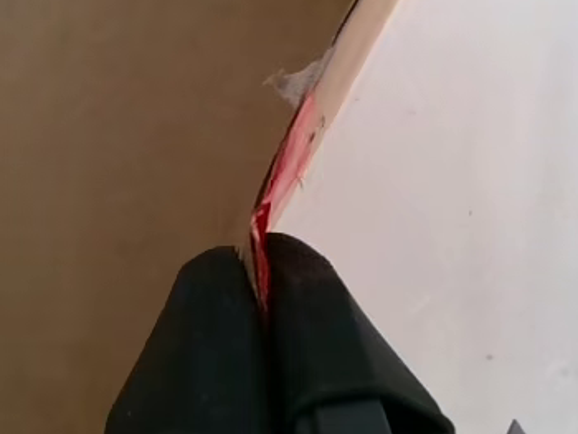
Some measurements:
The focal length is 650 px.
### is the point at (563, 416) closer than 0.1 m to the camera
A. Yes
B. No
B. No

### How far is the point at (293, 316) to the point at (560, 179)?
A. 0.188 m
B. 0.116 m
A. 0.188 m

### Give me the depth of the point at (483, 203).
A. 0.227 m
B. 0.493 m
A. 0.227 m

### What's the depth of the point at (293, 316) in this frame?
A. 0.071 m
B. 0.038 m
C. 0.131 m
A. 0.071 m

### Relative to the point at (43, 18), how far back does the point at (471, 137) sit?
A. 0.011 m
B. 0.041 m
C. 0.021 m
B. 0.041 m

